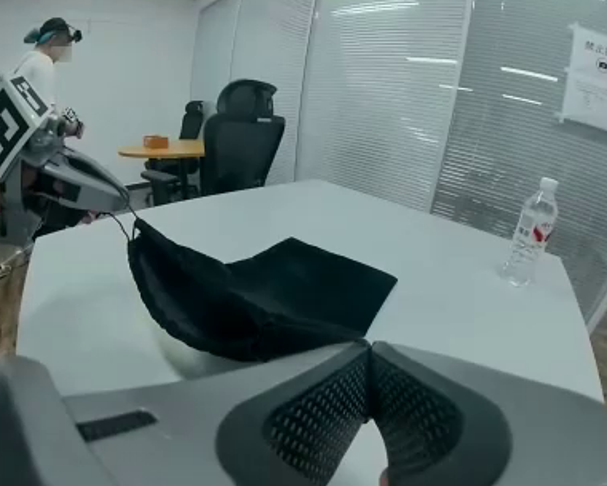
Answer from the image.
In this photo, of the bag at (254,291) and the point at (425,251), the more distant one is the point at (425,251).
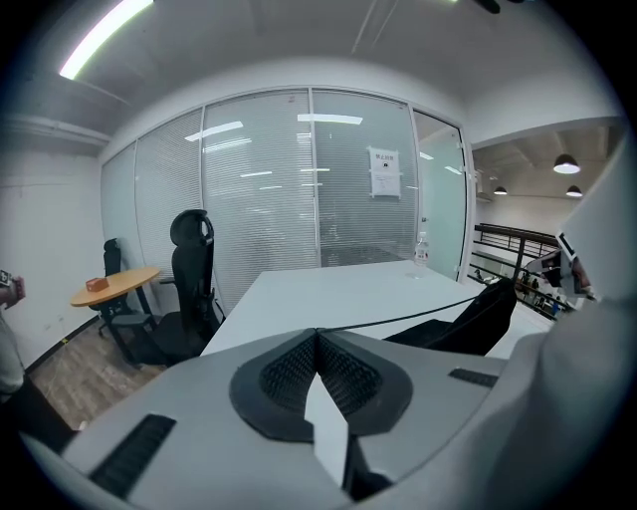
In this photo, of the point at (301,310) and the office chair at (194,290), the more distant one is the office chair at (194,290).
